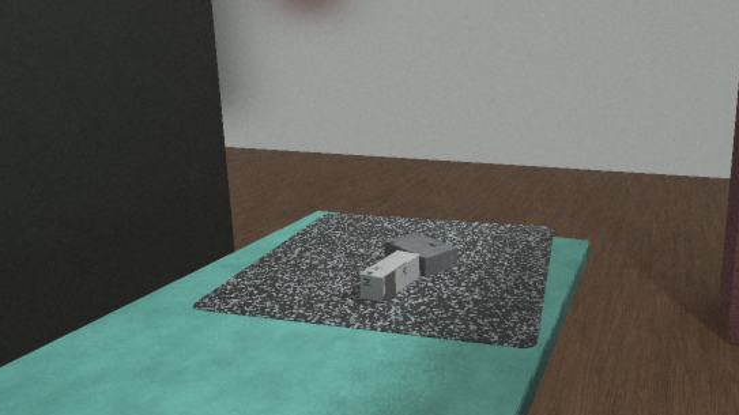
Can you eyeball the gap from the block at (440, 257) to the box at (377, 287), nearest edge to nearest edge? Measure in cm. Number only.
0.6

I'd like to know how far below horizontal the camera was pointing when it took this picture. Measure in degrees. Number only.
16

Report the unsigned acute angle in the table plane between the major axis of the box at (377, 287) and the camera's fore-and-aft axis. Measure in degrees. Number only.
35

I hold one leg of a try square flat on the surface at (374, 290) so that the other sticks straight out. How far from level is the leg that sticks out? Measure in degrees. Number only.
0

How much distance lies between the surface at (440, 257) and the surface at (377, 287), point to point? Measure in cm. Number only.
12.0

